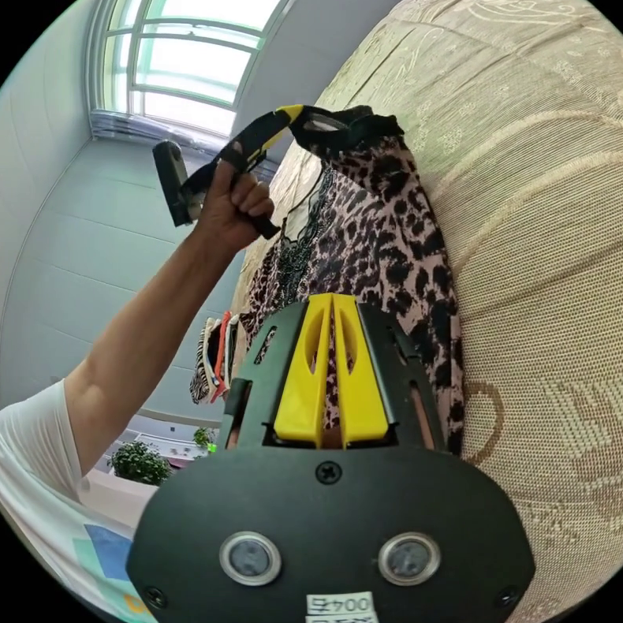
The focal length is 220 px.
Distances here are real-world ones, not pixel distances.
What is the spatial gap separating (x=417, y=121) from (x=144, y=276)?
2477 mm

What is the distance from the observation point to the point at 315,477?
45 millimetres

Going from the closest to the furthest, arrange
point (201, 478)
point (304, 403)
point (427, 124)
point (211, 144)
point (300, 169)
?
point (201, 478), point (304, 403), point (427, 124), point (300, 169), point (211, 144)

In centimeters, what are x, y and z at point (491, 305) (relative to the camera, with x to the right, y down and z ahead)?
(10.7, -0.3, 10.3)

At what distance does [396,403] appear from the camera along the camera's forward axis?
0.06 meters

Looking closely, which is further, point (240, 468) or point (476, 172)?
point (476, 172)

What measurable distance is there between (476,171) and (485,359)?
144 millimetres

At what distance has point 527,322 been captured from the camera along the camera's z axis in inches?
3.16

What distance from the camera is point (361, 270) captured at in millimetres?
244

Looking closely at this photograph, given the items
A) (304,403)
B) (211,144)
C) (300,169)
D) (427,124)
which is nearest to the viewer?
(304,403)

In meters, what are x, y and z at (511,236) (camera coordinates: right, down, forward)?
(0.122, -0.046, 0.094)

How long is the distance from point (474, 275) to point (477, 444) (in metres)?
0.10

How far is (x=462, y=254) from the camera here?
127 millimetres

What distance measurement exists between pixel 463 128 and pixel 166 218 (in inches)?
107.42

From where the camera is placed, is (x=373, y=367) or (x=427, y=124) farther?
(x=427, y=124)

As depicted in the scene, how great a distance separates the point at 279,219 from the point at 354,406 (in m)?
0.81

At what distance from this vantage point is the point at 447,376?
117 millimetres

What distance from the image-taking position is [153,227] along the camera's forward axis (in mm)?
1958

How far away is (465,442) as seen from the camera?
9.6cm

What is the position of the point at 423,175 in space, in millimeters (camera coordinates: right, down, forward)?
(109, -137, 176)

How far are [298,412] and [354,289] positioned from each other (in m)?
0.20

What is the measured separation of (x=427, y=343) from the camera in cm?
13.7

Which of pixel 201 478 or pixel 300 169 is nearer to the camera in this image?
pixel 201 478
